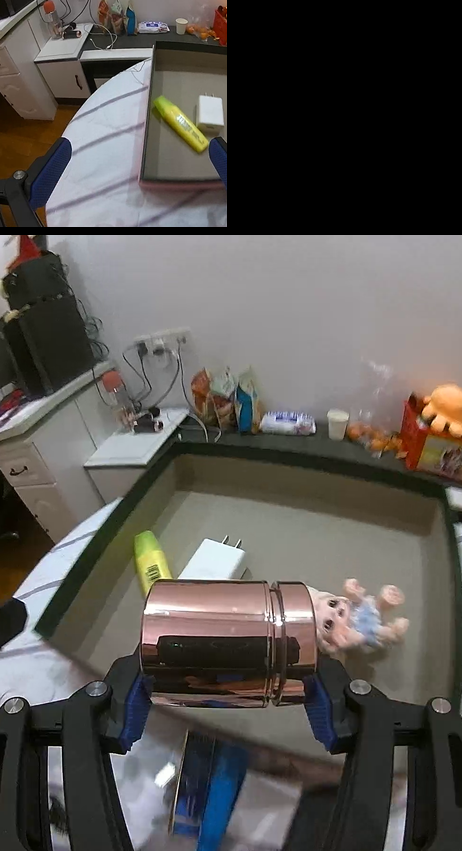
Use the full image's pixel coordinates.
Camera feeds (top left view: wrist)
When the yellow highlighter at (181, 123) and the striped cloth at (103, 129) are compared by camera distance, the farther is the striped cloth.
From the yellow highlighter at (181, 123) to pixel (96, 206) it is 162 mm.
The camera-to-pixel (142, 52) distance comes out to 847 mm.
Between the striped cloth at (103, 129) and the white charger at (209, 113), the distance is 158 mm.
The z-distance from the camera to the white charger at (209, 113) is 214 mm.
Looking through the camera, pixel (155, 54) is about 275 mm away.
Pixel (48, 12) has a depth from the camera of 834 mm.
